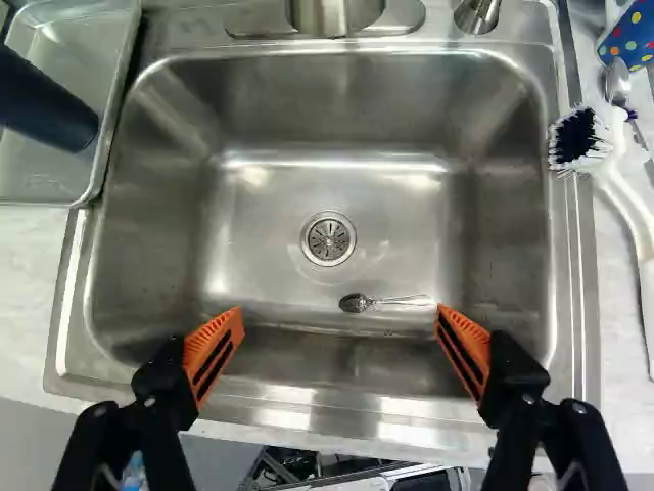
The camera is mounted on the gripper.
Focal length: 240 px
### So how far away from us is the sink at pixel (328, 188) in this picture? I need it in cm. A rough figure will do. Just the number.
49

### what is distance between the spot at (201, 341) and the tray at pixel (57, 171)
I need it in cm. A rough figure will do. Just the number.
37

### Which sits further from the lens, the spot at (370, 444) or the spot at (162, 235)?
spot at (162, 235)

